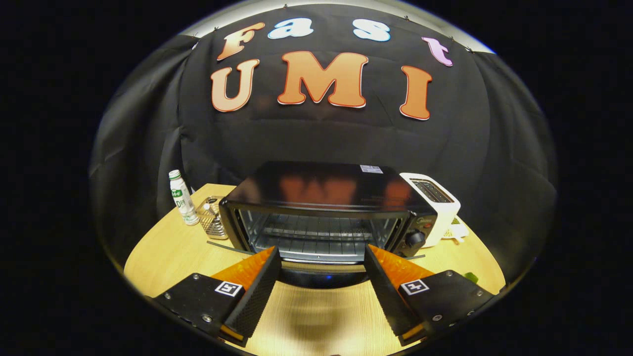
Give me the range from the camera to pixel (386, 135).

0.582 m.

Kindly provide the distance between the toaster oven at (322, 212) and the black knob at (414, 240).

0.151 m.

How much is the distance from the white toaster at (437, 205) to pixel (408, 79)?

0.579 m.

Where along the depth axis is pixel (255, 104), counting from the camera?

0.543 m.

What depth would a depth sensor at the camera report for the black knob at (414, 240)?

0.202 m.

